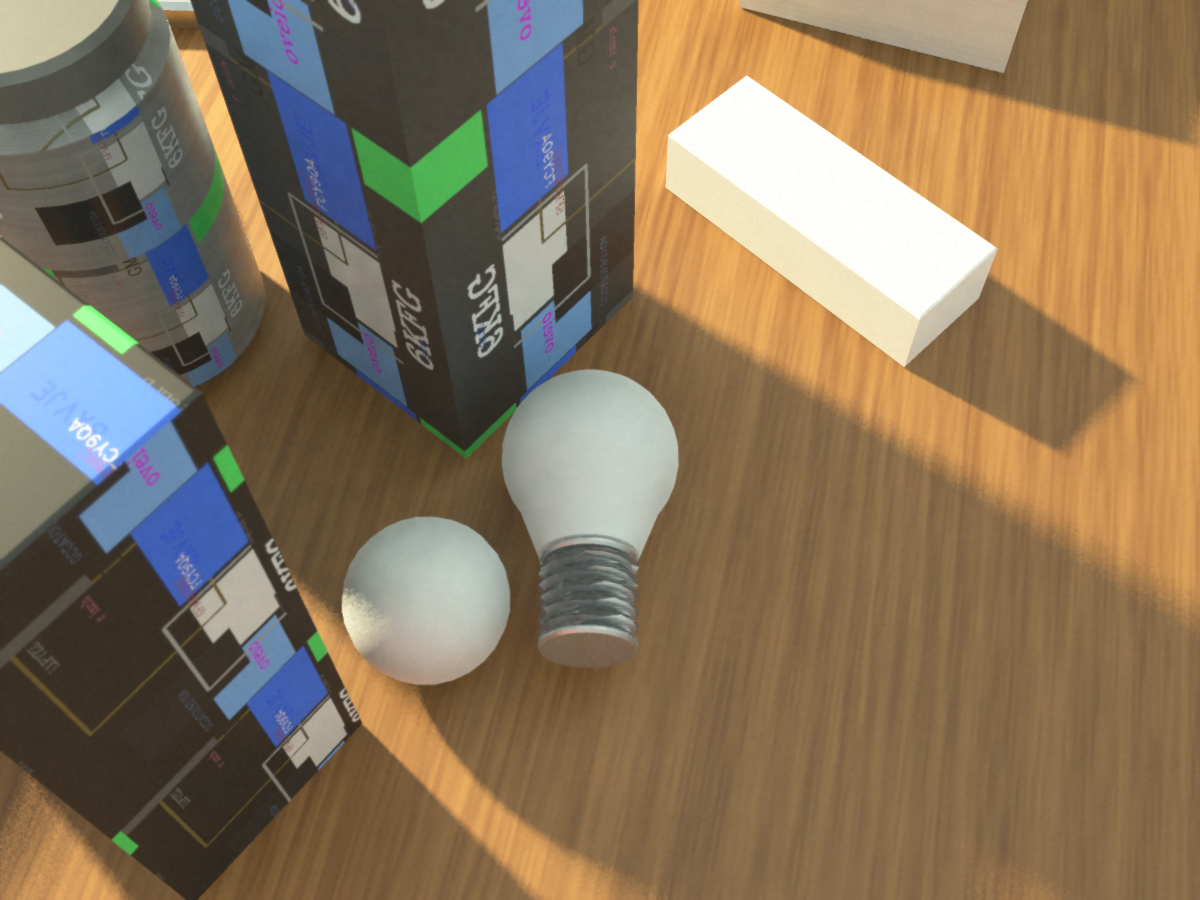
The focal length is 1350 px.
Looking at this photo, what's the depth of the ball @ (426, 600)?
Somewhere near 12.8 inches.
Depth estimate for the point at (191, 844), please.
About 12.2 inches from the camera.
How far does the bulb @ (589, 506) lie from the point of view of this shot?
Depth: 13.4 inches.
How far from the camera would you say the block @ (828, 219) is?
15.9 inches or so.
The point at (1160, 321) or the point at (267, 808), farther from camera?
The point at (1160, 321) is more distant.
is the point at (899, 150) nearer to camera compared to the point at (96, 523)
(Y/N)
N
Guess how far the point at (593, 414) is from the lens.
I'd say 13.6 inches.
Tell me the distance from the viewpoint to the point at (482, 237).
I'd say 12.9 inches.
